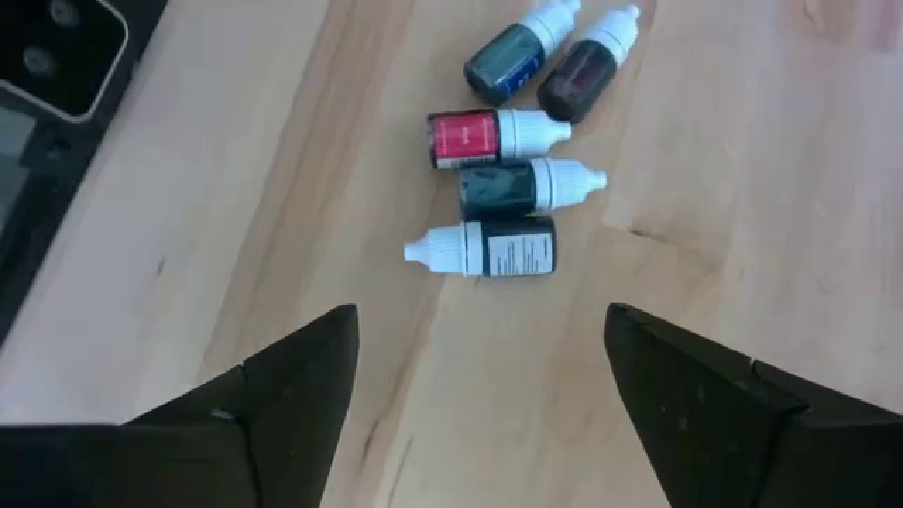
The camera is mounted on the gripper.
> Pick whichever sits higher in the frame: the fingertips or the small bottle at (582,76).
the small bottle at (582,76)
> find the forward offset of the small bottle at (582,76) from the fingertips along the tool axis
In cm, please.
6.8 centimeters
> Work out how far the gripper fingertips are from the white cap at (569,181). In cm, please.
6.3 centimeters
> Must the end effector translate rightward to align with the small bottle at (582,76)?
yes
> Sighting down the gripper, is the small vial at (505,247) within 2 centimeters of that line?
yes
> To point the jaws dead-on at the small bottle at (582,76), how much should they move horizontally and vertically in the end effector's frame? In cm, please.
right: 3.4 centimeters / up: 5.6 centimeters
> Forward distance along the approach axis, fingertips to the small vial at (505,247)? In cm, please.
3.7 centimeters
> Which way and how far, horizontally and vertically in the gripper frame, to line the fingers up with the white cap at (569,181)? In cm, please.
right: 2.8 centimeters / up: 2.5 centimeters
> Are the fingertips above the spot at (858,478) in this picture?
yes
